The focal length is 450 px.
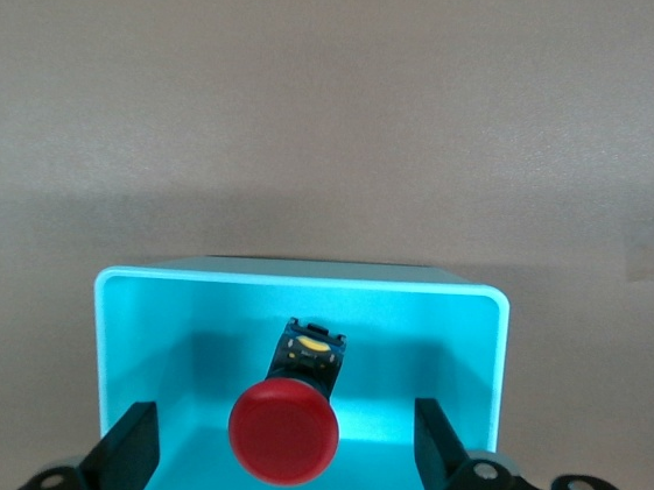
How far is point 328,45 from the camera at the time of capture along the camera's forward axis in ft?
0.680

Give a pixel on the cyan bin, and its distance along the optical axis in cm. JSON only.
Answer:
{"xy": [302, 277], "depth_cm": 15.7}

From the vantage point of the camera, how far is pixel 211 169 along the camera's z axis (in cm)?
21.9

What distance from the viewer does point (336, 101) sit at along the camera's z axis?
0.689 ft

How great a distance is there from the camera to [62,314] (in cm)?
23.5

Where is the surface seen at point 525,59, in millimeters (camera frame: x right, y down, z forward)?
(88, -83, 202)

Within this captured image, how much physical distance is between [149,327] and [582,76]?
218 millimetres

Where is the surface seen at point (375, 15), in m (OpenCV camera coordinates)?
(0.022, -0.104, 0.204)

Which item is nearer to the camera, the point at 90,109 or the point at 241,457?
the point at 241,457

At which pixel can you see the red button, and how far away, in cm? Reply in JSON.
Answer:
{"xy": [282, 431], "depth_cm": 15.0}

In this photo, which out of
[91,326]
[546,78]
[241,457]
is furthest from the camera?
[91,326]

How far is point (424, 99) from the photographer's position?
0.207 meters

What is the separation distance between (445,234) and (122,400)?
15.6 cm

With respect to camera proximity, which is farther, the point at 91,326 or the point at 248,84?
the point at 91,326

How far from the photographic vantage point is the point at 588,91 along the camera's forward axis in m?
0.202

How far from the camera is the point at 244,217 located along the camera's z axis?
0.220 meters

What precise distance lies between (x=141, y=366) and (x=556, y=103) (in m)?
0.213

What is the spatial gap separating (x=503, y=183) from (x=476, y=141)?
0.023 meters

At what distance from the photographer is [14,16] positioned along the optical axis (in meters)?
0.216
